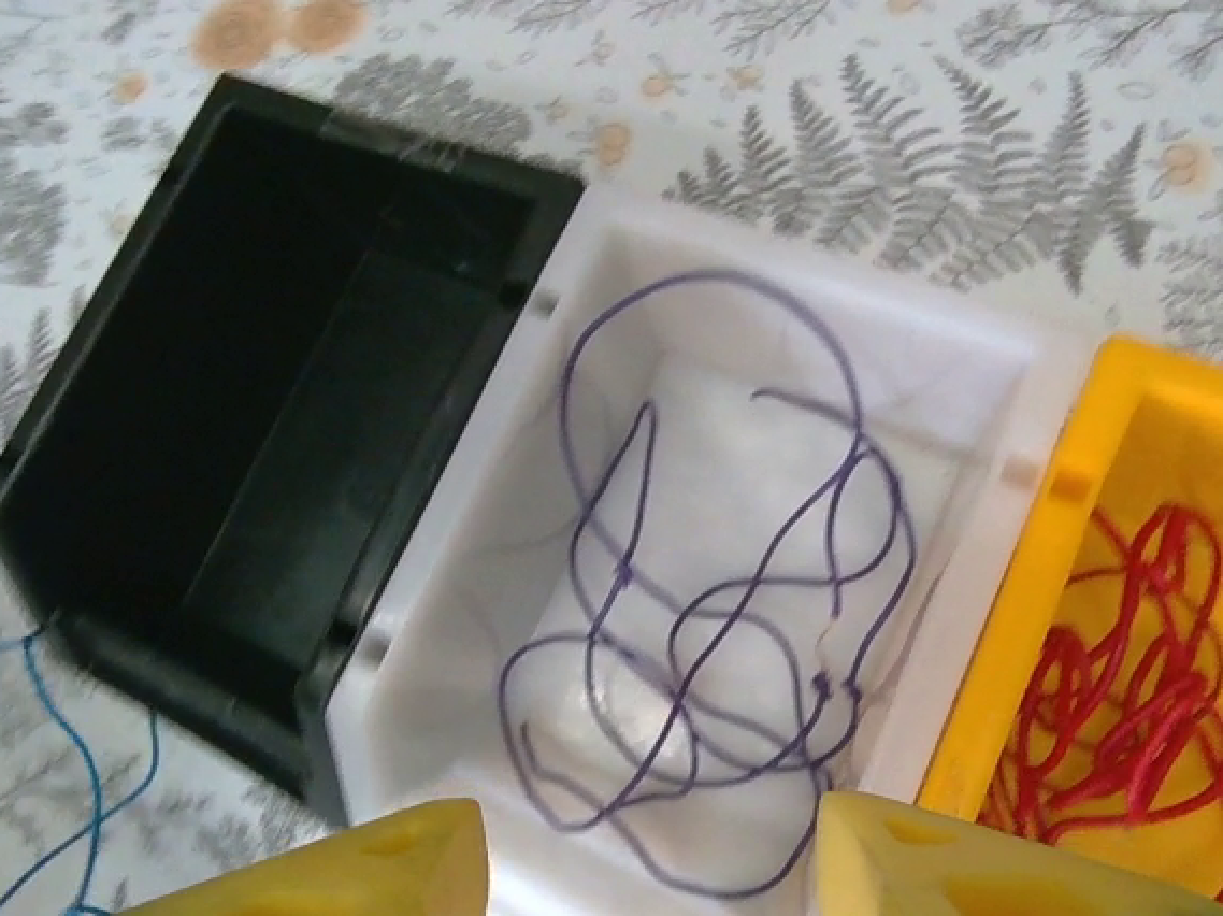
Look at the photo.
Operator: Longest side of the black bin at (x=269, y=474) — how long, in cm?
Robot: 17.3 cm
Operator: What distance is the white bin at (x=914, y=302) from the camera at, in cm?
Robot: 18.3 cm
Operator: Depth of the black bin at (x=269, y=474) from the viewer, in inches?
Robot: 11.5 in
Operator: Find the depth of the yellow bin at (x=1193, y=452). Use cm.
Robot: 17.6 cm
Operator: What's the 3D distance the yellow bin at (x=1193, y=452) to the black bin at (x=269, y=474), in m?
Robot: 0.272 m
